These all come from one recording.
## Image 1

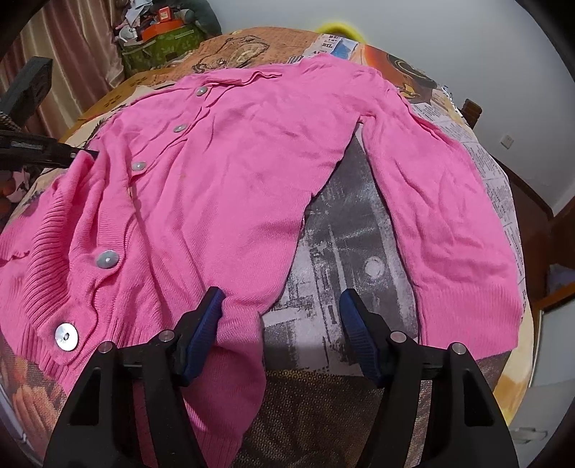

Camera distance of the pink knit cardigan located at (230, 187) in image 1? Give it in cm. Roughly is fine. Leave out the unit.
14
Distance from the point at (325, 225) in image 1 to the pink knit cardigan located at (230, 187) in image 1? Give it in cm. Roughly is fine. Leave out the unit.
7
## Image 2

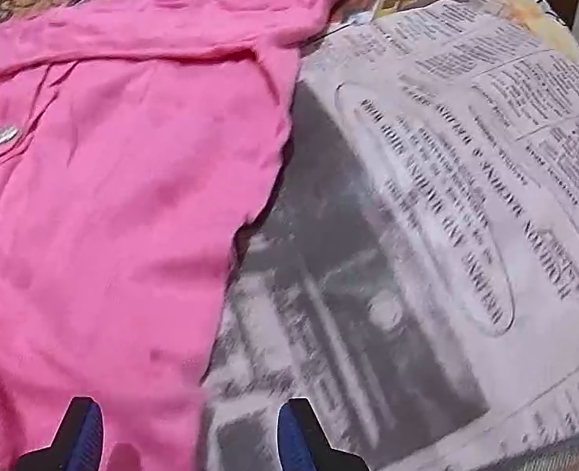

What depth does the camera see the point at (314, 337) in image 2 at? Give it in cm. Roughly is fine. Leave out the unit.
16
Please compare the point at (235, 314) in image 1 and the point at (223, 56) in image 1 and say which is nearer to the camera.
point at (235, 314) in image 1
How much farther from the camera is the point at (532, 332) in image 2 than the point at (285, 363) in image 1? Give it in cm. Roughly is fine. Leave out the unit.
6
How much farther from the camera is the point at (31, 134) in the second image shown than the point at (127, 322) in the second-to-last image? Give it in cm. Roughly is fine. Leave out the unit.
13
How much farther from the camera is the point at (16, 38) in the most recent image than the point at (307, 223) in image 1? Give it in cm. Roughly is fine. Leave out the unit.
13
